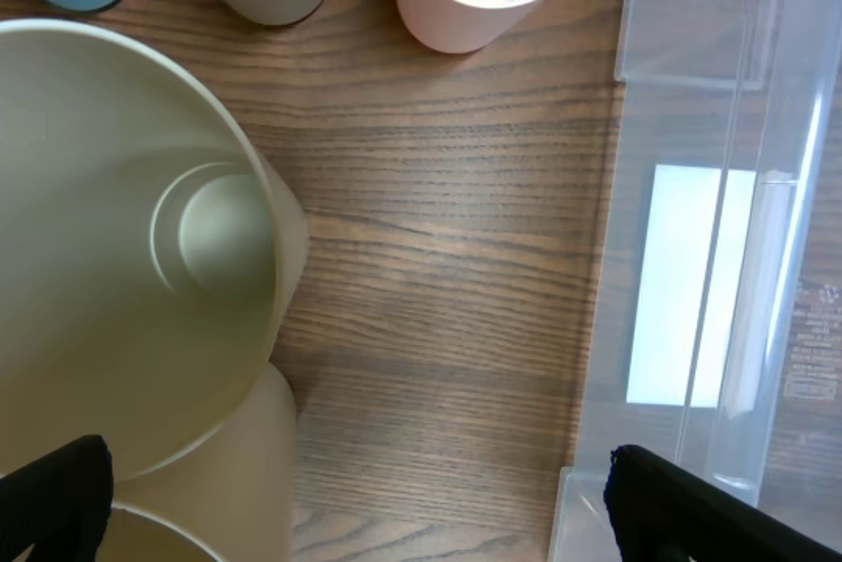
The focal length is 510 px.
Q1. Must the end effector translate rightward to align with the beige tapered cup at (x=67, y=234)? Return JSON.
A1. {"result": false}

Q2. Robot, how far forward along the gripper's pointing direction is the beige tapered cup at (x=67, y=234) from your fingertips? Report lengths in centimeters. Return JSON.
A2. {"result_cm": 9.1}

